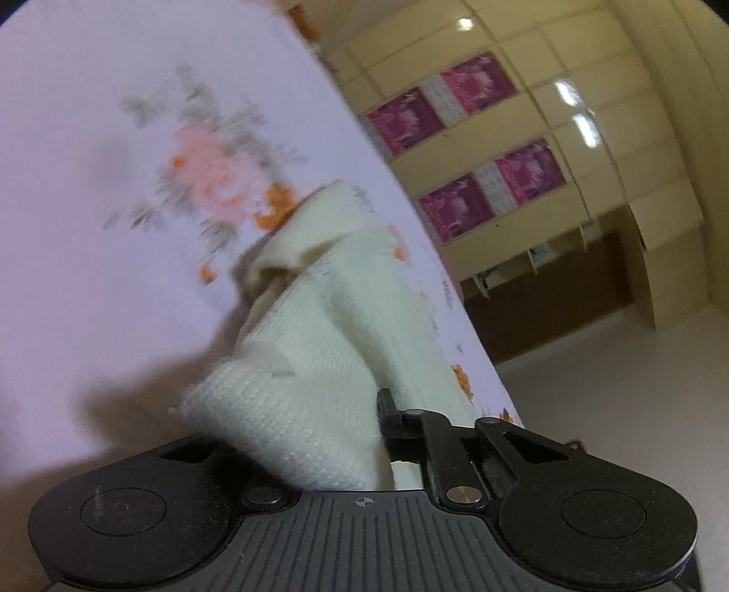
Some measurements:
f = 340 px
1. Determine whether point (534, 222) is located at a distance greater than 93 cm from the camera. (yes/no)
yes
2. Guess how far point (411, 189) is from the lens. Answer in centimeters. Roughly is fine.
238 cm
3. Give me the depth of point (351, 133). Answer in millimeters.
362 mm
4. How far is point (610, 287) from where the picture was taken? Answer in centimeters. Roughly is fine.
277 cm
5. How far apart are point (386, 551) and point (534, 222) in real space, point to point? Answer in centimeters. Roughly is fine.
268 cm
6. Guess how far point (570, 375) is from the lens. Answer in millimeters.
2802 mm
